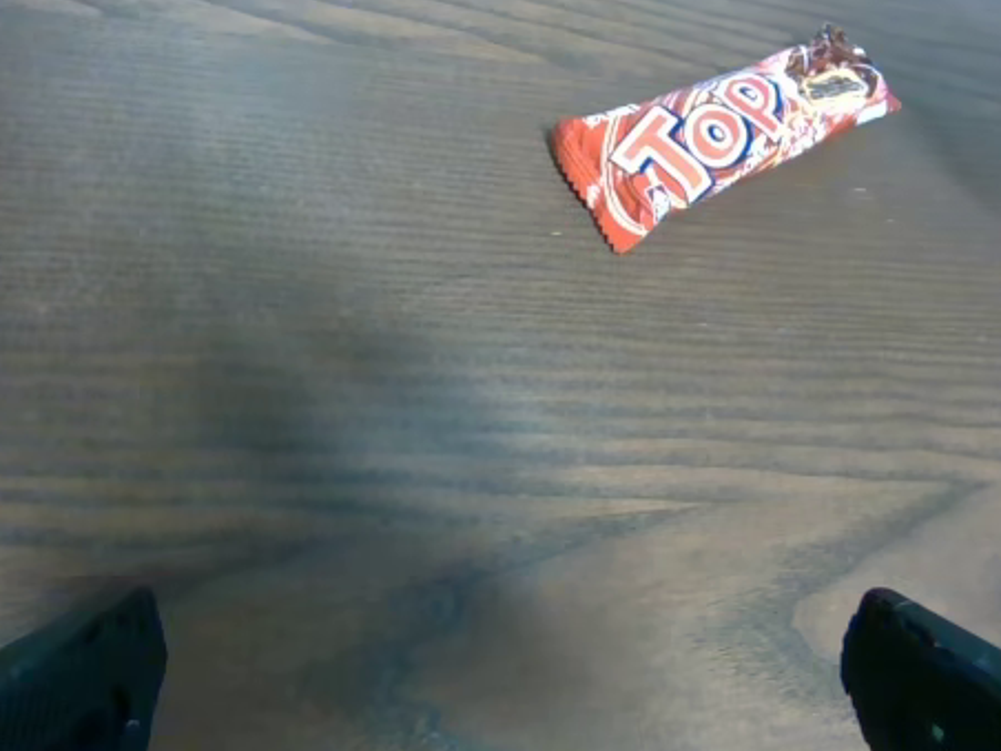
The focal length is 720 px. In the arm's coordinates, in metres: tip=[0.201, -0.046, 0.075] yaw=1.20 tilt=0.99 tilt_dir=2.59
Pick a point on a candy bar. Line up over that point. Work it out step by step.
Candy bar: at (654, 153)
Spot straight below the gripper: (396, 690)
Gap right in the picture ≈ 0.073 m
Gap up in the picture ≈ 0.173 m
Picture right, in the arm's axes = (cos(yaw), sin(yaw)) = (cos(1.20), sin(1.20)) = (0.362, 0.932)
Picture up, in the arm's axes = (-sin(yaw), cos(yaw)) = (-0.932, 0.362)
Move = gap right × picture right + gap up × picture up = 0.073 × (0.362, 0.932) + 0.173 × (-0.932, 0.362) = (-0.135, 0.131) m
New position = tip + move = (0.201, -0.046) + (-0.135, 0.131) = (0.066, 0.085) m
Distance to move = √((-0.135)² + 0.131²) = 0.188 m
Lined up already (within 0.02 m)? 0.188 ≥ 0.02, so no
